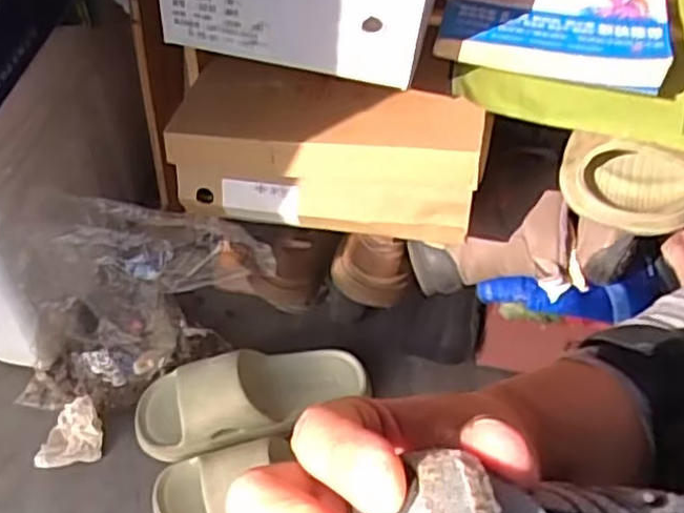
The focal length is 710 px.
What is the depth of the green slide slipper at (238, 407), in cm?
78.1
